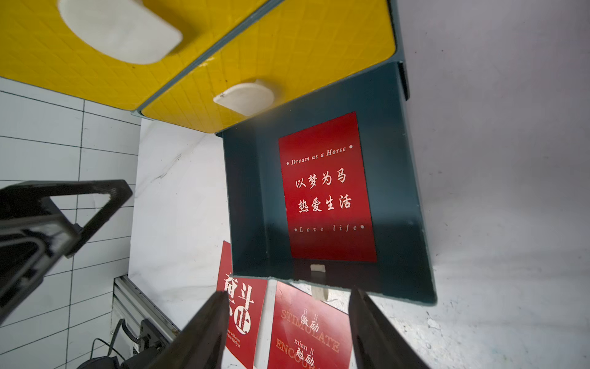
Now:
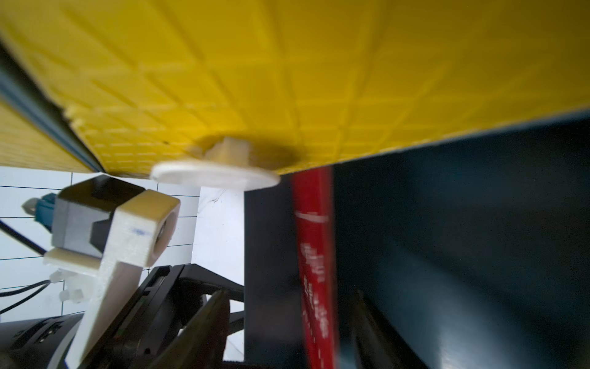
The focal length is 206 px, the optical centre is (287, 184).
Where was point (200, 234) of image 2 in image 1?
[140, 218]
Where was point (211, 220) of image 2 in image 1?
[156, 197]
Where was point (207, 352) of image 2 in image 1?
on the gripper
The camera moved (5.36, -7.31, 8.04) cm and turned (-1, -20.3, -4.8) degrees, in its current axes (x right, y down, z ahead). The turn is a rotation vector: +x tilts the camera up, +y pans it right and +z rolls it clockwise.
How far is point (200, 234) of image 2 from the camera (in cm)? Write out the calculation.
Match in image 1: (140, 218)
Lens distortion: small
Without the rotation = (140, 218) rotated by (1, 20.3, 4.8) degrees = (229, 202)
Parallax in y = 202 - 234 = -32 px
Pixels from centre = 202 - 184 = 18 px
Depth = (focal length * move down - pixels from centre * move ahead) / parallax = (206 * (-7.31) - 18 * 8.04) / (-32) = (-1505.86 - 144.72) / (-32) = -1650.58 / (-32) = 51.6 cm
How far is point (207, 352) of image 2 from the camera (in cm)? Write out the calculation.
Match in image 1: it moves with the camera, so can't triangulate
Depth ~ 7.1 cm
